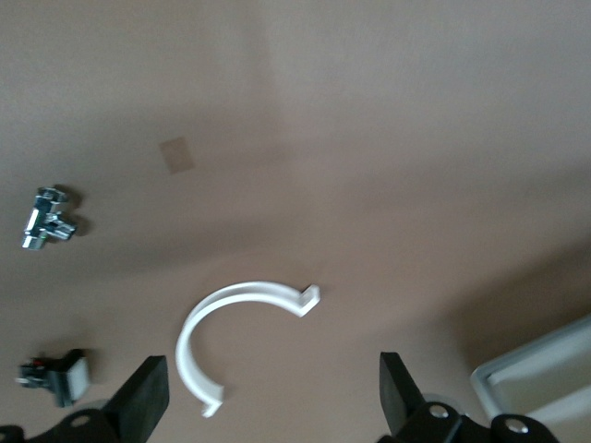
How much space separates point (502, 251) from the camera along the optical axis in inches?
15.73

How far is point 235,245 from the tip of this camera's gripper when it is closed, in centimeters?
21.2

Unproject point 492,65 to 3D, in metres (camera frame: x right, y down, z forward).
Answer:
(0.179, -0.148, 0.326)

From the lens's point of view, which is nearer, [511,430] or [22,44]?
[511,430]

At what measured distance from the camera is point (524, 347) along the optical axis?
1.482ft

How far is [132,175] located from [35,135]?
8.5 centimetres

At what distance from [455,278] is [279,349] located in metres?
0.219

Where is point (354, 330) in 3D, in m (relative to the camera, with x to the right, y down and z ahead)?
(0.065, 0.123, 0.418)

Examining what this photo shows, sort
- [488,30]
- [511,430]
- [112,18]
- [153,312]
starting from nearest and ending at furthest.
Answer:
[511,430]
[112,18]
[488,30]
[153,312]

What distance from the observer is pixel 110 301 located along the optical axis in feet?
1.225

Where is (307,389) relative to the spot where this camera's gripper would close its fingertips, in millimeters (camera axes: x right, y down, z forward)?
(21, 142, 279)

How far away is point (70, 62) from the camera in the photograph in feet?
0.957

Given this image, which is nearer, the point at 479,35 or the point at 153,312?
the point at 479,35

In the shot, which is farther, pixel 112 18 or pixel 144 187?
pixel 144 187

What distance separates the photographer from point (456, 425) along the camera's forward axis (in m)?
0.097

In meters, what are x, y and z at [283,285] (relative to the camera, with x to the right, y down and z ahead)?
(-0.017, 0.065, 0.386)

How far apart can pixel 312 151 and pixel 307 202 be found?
5.0 centimetres

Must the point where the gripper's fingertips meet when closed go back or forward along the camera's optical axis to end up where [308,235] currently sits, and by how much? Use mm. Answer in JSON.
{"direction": "forward", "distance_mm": 205}

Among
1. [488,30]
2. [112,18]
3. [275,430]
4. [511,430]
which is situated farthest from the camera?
[275,430]

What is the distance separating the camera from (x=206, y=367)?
416 millimetres

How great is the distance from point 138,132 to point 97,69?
0.058m

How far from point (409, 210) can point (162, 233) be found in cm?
25.0

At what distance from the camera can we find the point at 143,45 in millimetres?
293

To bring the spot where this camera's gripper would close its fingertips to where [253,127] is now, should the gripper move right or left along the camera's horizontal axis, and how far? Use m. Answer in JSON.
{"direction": "left", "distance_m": 0.030}

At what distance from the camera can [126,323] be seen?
0.384 metres

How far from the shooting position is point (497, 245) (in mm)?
396

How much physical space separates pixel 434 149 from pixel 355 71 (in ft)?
0.354
